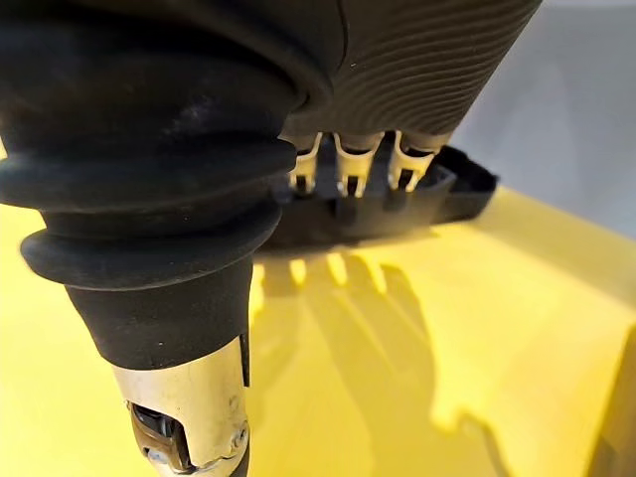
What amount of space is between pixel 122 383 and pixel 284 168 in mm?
56

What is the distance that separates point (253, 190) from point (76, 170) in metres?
0.029

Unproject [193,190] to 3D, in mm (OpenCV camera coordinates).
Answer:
(-19, -10, 50)

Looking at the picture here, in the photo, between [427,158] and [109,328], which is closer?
[109,328]

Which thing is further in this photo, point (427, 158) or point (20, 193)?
point (427, 158)

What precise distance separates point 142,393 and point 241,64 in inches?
2.60

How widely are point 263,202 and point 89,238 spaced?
1.26 inches

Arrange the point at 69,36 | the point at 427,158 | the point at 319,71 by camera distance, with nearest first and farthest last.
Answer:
the point at 69,36 → the point at 319,71 → the point at 427,158

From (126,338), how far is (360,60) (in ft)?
0.248

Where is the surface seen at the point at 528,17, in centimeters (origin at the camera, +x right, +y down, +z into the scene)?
(4.5, -4.8, 6.1)

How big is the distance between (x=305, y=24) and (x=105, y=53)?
0.102 feet

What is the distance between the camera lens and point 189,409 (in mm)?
66

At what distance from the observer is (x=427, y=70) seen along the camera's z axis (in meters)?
0.071

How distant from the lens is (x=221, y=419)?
0.072 meters

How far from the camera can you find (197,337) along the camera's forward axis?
0.201 feet

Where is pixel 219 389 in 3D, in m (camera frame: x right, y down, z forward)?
(-0.021, 0.031, 0.069)

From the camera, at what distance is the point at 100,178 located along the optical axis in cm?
4.5

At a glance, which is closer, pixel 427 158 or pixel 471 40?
pixel 471 40

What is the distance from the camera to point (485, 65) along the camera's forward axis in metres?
0.070

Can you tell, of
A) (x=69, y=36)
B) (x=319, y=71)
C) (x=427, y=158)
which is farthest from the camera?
(x=427, y=158)

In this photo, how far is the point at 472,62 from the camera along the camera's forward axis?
0.226 feet

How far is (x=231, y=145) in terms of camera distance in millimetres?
54

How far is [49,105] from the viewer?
1.57 inches
